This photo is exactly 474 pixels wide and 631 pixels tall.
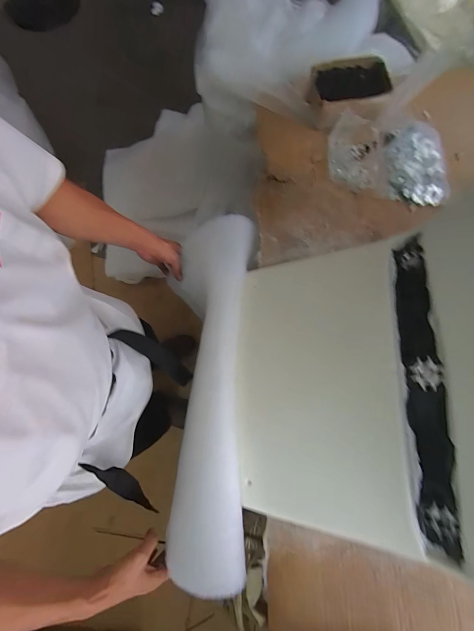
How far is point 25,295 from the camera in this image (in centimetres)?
24.0

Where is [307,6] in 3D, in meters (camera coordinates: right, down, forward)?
(0.161, -0.712, 0.677)

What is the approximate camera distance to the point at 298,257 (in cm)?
57.3

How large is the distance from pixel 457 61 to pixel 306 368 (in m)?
0.955

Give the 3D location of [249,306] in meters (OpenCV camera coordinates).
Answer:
(0.027, -0.019, 0.606)

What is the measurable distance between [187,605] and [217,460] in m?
0.986

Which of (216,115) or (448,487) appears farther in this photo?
(216,115)

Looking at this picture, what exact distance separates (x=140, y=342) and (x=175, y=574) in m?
0.351

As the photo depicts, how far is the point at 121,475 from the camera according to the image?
455mm

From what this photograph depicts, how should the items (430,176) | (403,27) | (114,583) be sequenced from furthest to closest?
(403,27) > (430,176) > (114,583)

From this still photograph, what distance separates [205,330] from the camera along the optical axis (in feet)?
2.095

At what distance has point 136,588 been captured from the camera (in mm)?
444

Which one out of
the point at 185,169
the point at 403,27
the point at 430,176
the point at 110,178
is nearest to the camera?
the point at 430,176

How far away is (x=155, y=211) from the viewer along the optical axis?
5.108 feet

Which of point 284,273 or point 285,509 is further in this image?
point 284,273

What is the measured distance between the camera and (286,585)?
0.438 metres

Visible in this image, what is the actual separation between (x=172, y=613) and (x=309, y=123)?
159.1 cm

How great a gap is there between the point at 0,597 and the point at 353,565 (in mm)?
463

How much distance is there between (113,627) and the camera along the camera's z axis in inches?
40.50

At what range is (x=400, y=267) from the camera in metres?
0.424

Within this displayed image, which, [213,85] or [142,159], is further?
[142,159]

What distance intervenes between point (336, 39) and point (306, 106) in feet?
0.822

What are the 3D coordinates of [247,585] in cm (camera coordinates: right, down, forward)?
(3.8, 95.3, 104.0)
